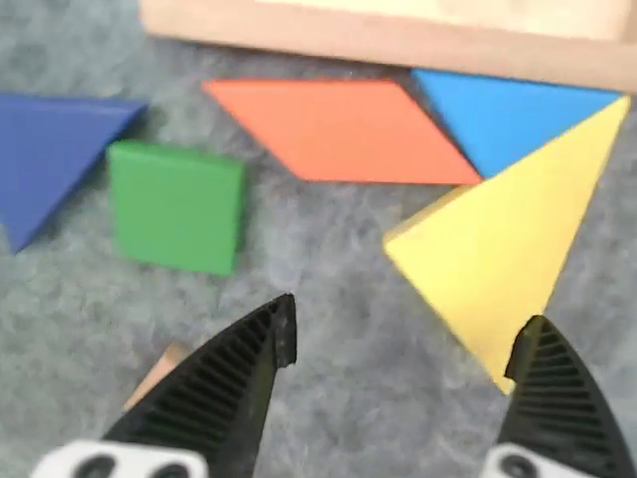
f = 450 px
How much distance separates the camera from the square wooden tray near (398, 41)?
The square wooden tray near (398, 41) sits about 0.109 m away.

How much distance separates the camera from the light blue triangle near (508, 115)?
The light blue triangle near (508, 115) sits about 0.113 m away.

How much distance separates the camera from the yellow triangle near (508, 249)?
The yellow triangle near (508, 249) sits about 0.128 m away.

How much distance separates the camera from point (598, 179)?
Point (598, 179) sits about 0.127 m away.

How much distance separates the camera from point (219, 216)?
Point (219, 216) sits about 0.129 m away.

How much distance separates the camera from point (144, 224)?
Point (144, 224) sits about 0.131 m away.

